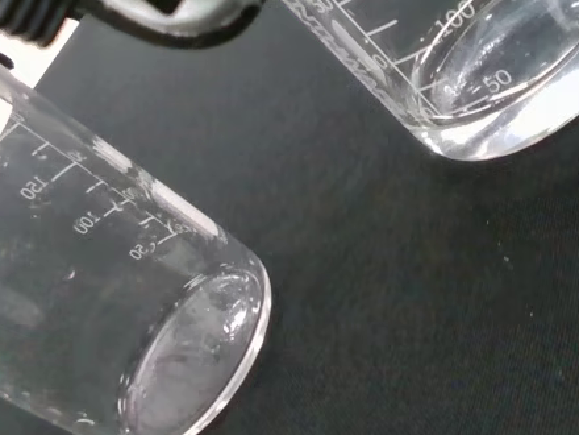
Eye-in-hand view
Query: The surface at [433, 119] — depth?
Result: 17.6 cm
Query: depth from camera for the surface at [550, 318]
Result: 14.1 cm
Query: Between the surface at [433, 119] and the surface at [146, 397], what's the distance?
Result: 9.3 cm
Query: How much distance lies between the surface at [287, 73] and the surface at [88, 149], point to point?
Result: 13.4 cm
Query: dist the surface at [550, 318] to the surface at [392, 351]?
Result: 3.6 cm
